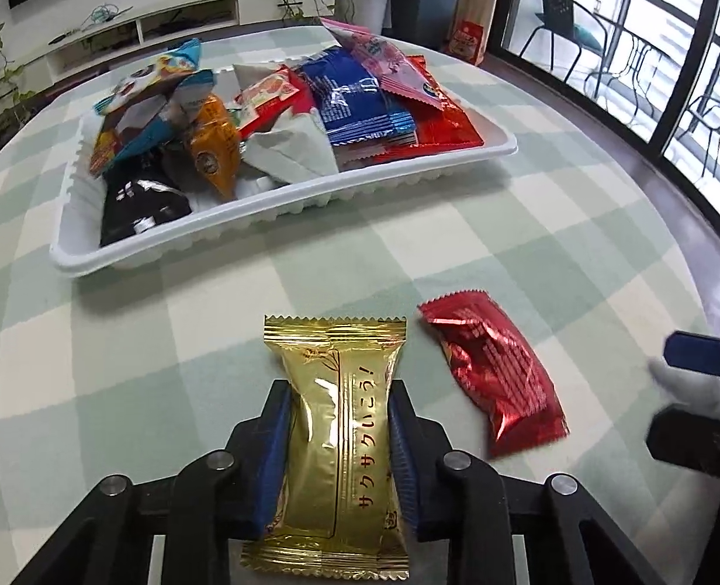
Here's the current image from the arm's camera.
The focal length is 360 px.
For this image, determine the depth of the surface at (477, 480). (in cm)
6.9 cm
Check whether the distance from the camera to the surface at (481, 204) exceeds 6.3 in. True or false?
true
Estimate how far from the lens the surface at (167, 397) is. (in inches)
4.8 in
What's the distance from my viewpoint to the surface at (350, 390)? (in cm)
10.9 cm
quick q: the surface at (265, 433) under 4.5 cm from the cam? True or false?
false
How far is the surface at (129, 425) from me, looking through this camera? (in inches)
4.4 in
